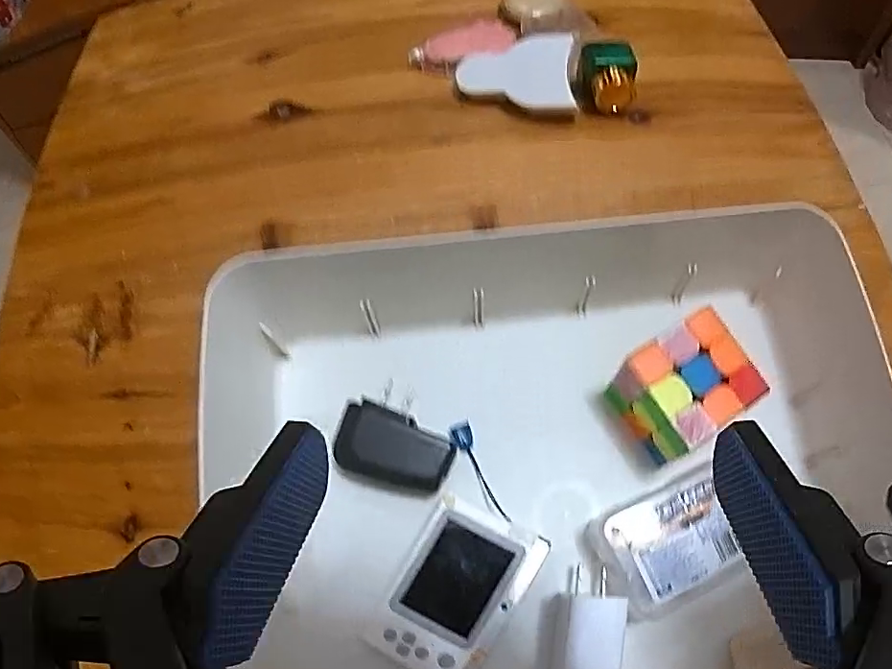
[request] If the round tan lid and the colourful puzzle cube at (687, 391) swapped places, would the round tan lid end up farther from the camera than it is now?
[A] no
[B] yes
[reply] A
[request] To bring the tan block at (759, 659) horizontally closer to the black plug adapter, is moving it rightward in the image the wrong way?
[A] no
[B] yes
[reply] B
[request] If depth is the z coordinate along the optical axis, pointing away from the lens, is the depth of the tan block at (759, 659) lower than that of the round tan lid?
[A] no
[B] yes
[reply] B
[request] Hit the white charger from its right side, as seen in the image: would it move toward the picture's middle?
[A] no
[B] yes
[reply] B
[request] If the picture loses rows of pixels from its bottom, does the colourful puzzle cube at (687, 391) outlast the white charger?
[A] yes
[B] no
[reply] A
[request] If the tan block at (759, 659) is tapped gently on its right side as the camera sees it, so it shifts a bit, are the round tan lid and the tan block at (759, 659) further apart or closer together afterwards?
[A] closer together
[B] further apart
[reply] A
